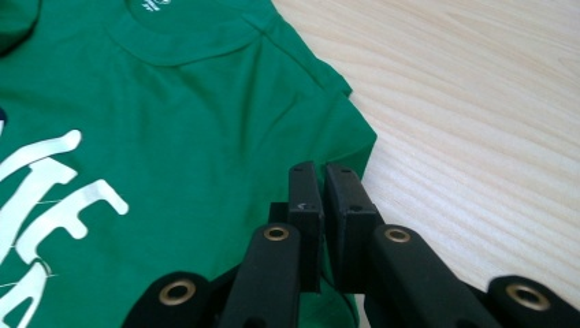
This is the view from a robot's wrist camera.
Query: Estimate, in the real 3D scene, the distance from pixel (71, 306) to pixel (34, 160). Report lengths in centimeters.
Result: 8.1 centimeters.
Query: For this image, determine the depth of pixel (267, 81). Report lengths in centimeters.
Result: 17.6 centimeters.
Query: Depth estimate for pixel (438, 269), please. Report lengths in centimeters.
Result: 5.7 centimeters.
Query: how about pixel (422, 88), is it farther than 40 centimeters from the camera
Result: Nope.
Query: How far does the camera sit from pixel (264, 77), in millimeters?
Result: 177 millimeters.
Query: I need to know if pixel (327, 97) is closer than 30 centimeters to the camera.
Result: Yep.
